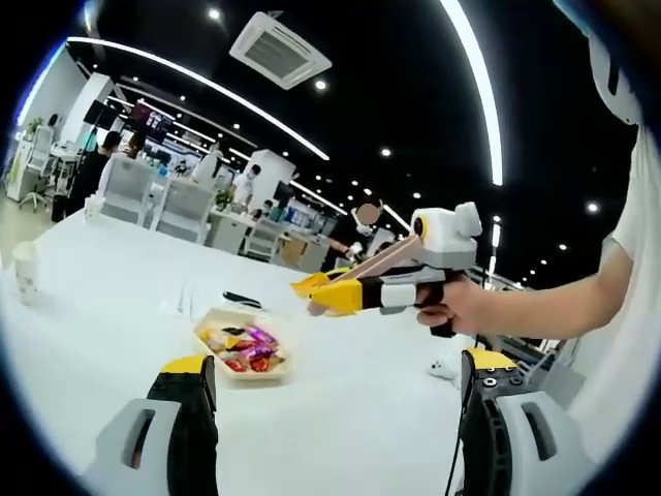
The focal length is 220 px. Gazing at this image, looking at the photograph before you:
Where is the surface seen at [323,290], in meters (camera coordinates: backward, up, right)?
(-0.198, -0.034, -0.010)

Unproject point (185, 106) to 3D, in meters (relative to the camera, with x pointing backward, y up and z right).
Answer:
(-3.380, 3.458, -3.531)

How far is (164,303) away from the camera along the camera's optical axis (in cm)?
36.3

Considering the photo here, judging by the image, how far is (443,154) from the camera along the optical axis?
9.519 ft

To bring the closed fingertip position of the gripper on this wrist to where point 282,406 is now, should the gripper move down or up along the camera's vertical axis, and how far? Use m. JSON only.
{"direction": "down", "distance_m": 0.191}

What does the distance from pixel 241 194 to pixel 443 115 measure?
3.472m

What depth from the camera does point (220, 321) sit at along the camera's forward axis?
410 millimetres

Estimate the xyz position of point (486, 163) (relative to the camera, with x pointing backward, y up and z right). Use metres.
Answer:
(-2.494, 1.339, 2.271)

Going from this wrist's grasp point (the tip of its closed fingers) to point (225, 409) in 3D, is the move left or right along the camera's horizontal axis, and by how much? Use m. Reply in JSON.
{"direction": "left", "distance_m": 0.149}

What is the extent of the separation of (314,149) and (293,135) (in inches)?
22.17

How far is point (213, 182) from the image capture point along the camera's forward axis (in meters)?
1.797

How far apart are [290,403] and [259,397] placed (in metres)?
0.053

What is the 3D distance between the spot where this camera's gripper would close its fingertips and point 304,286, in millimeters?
108

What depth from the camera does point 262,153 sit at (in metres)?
4.864

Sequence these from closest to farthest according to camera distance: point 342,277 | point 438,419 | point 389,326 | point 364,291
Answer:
1. point 364,291
2. point 342,277
3. point 438,419
4. point 389,326

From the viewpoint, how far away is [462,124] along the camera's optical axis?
2.069 meters

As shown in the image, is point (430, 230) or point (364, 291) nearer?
point (364, 291)

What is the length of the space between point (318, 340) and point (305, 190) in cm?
535.3

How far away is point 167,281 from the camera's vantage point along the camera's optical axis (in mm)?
450

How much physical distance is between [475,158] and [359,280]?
3433 millimetres

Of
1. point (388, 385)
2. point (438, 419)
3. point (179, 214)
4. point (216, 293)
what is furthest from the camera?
point (179, 214)

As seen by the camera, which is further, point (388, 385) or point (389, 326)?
point (389, 326)

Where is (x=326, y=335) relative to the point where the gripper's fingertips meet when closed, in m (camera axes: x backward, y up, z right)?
(-0.506, -0.196, -0.022)

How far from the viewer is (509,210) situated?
3102mm

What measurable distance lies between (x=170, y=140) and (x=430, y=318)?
7224mm

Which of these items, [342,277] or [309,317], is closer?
[342,277]

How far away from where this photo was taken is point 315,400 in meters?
0.325
